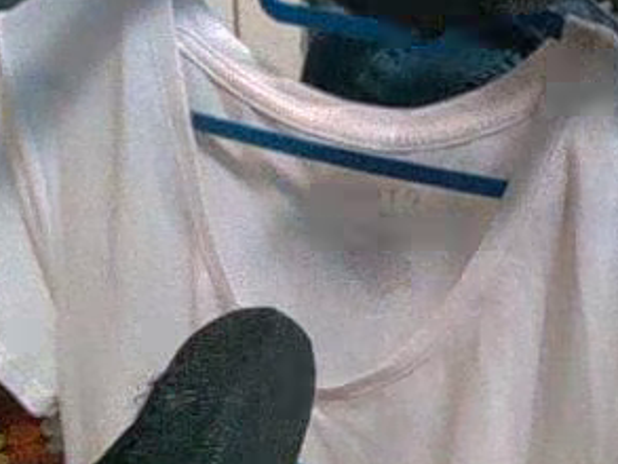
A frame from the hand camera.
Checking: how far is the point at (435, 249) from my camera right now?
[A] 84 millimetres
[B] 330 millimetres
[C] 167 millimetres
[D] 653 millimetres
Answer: B
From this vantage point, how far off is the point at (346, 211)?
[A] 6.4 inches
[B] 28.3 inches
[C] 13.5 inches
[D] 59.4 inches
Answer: C
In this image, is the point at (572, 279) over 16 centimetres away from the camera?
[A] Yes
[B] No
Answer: A
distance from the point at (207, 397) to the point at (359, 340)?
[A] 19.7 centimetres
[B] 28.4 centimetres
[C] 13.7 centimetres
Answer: B
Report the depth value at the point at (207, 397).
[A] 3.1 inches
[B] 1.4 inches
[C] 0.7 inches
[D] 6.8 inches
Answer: A
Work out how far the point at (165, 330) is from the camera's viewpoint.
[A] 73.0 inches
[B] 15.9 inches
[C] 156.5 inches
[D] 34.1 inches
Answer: B
